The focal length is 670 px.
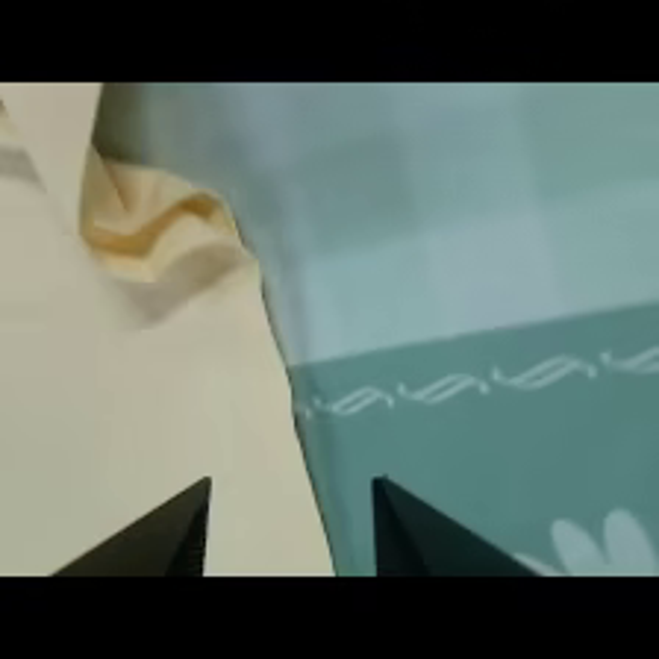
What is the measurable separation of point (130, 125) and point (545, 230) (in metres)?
0.17

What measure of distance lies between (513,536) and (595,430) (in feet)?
0.17

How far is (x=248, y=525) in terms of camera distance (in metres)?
0.31

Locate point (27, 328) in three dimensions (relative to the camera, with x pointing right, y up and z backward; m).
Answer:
(-0.128, 0.019, -0.335)

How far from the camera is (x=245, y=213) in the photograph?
0.889ft

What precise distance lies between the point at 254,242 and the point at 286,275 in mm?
19

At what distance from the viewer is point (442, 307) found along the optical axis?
24.6 cm

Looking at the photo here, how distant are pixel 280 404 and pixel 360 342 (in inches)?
1.80

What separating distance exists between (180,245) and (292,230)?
0.05m

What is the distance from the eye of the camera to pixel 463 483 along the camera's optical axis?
0.26 metres

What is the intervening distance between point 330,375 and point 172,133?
0.12 metres

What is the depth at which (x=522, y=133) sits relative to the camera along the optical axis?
22.3cm

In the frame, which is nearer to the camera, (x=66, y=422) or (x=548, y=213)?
(x=548, y=213)

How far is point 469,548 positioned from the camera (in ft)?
0.47

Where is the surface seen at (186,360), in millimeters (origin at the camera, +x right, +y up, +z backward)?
(-44, 3, -300)

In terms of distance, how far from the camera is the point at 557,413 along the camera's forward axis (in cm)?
23.6

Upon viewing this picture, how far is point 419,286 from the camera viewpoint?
0.25m

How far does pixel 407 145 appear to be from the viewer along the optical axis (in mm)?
239

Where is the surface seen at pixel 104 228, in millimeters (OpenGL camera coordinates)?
(-77, 59, -287)

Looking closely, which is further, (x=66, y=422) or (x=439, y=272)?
(x=66, y=422)

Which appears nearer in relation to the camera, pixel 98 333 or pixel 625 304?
pixel 625 304
